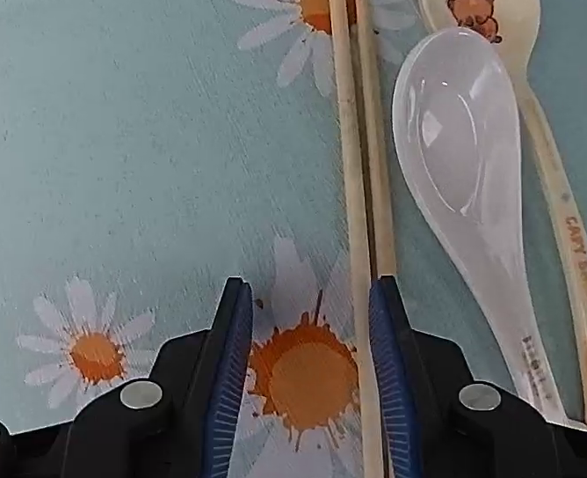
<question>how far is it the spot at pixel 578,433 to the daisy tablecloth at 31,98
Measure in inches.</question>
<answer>5.9 in</answer>
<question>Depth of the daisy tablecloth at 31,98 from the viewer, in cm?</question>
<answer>13.6 cm</answer>
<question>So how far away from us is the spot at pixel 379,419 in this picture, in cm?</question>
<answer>13.2 cm</answer>
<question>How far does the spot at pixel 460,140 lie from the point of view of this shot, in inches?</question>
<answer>5.1 in</answer>
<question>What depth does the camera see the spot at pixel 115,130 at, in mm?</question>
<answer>137 mm</answer>
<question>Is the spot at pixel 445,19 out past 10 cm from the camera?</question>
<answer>yes</answer>
